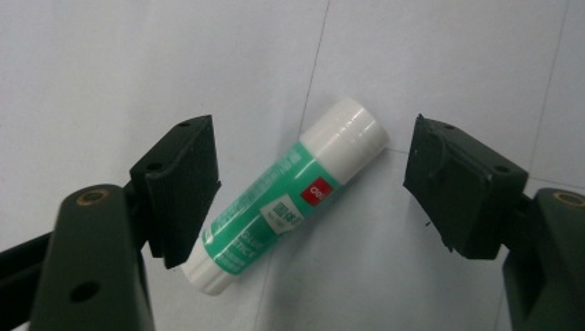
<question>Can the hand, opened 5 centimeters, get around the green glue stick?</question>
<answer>yep</answer>
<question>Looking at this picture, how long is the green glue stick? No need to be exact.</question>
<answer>10 centimeters or so.</answer>
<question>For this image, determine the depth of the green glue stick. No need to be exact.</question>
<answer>Approximately 11 centimeters.</answer>
